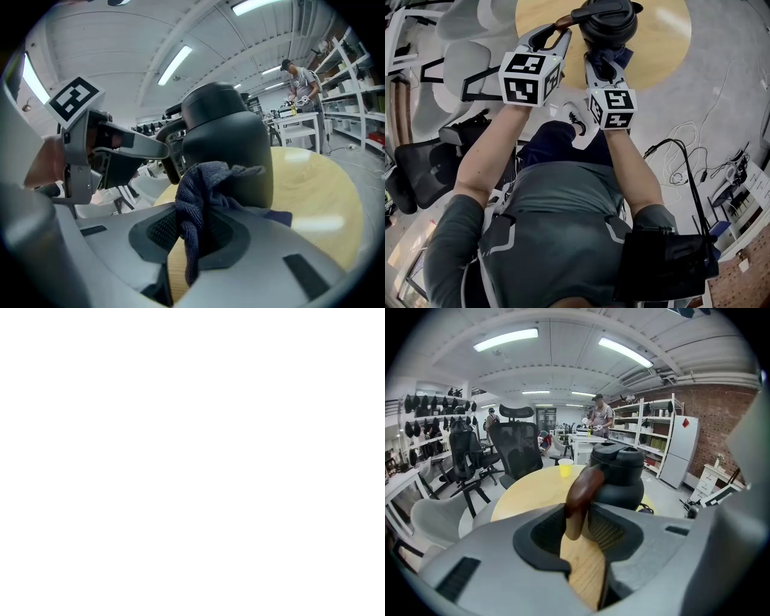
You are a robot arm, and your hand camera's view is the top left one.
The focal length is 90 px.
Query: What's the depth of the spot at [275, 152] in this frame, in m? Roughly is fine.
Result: 0.31 m
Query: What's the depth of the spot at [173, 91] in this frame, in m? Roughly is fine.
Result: 2.90 m
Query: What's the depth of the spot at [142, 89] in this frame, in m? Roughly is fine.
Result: 1.98 m
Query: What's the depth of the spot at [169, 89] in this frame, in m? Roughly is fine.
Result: 2.72 m
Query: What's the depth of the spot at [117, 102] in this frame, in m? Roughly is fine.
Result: 2.05 m
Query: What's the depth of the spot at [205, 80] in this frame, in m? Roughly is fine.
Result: 2.68 m
